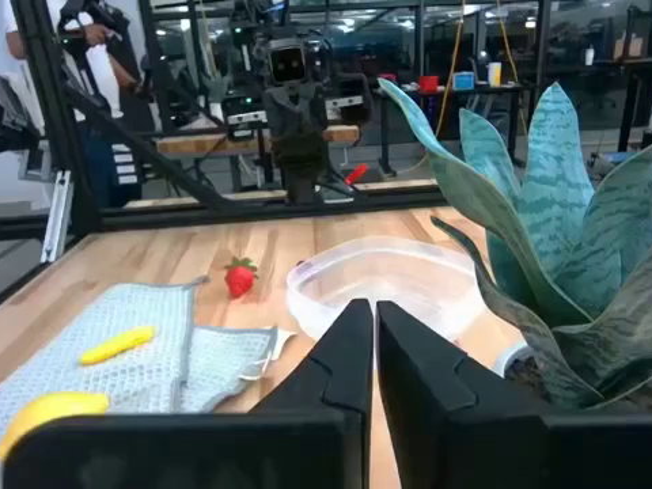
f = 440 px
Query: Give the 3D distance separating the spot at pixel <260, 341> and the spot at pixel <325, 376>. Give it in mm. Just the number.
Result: 349
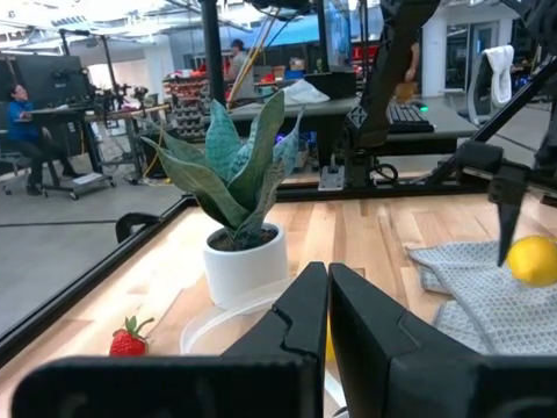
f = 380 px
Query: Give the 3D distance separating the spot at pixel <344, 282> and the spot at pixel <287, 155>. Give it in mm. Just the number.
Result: 325
